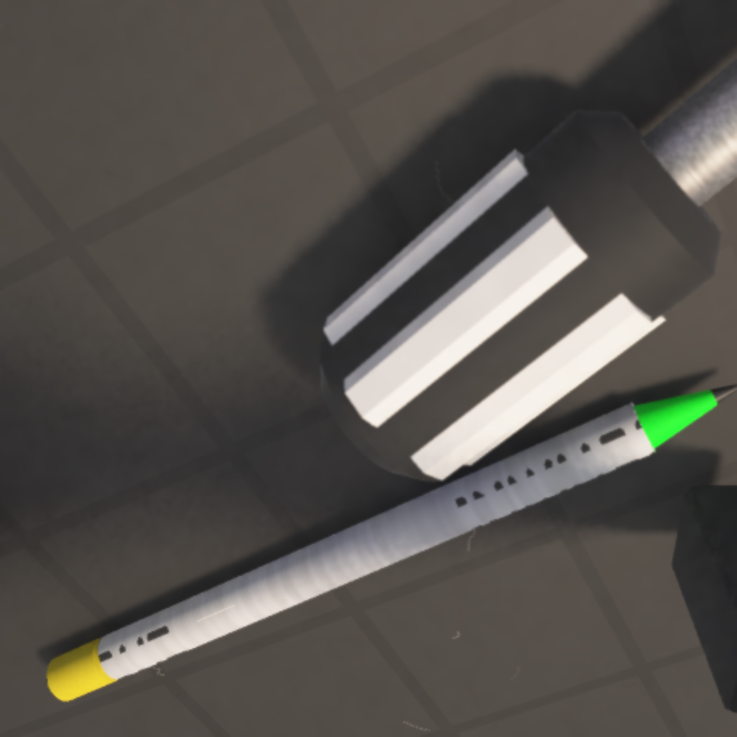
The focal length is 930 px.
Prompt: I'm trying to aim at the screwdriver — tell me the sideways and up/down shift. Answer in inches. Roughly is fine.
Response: right: 1 / up: 2

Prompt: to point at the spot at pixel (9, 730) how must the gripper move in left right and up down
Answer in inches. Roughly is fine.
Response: left: 2 / down: 2

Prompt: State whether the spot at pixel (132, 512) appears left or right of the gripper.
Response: left

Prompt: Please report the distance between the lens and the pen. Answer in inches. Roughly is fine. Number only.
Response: 5

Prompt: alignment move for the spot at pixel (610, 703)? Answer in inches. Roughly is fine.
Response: right: 2 / down: 2

